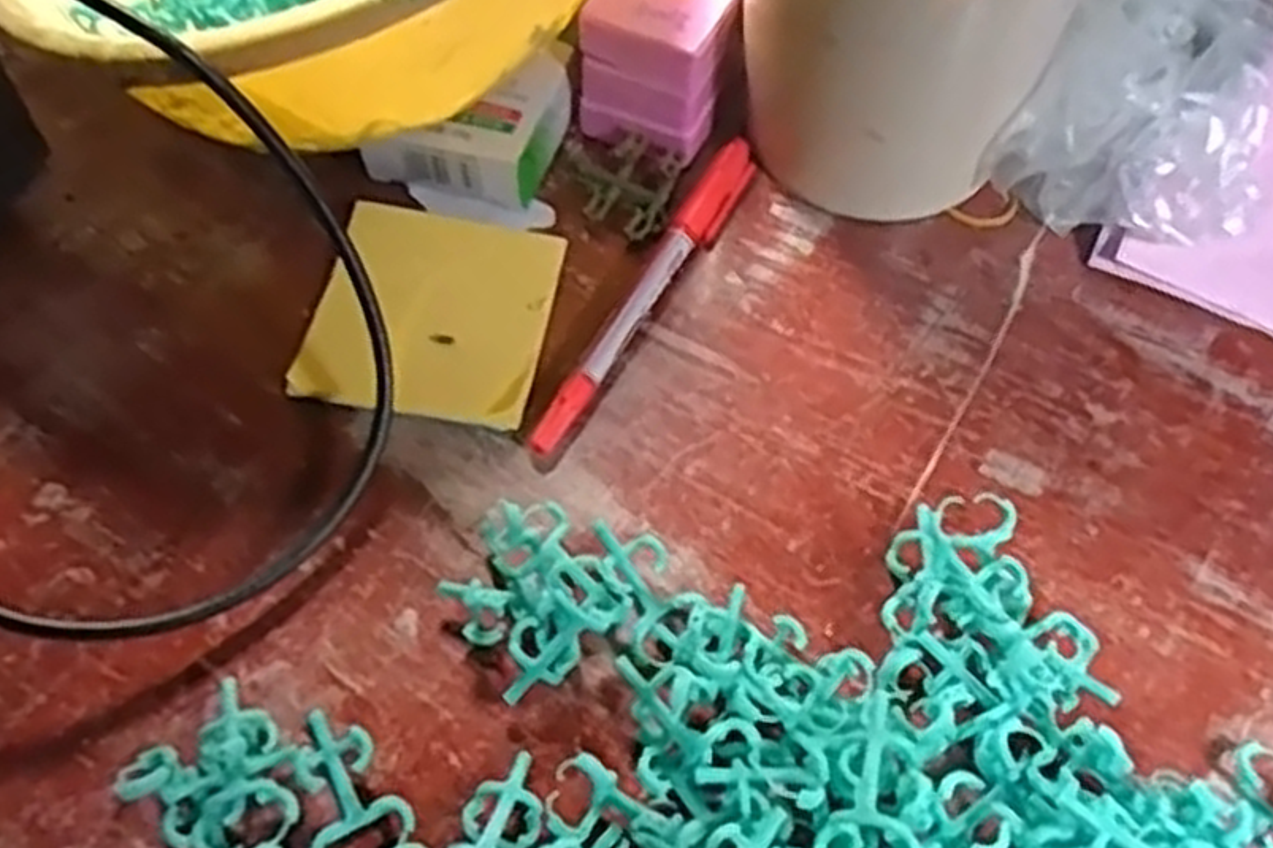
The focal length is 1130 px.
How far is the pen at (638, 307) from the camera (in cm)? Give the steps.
Edge pixels: (749, 146), (536, 465)
True size parallel to the image plane ≈ 12.9 cm
Size in pixels = √((749 − 536)² + (465 − 146)²) = 384 px
Depth = focal length × true size ÷ size in pixels = 1130 × 12.9 ÷ 384 = 38.0 cm
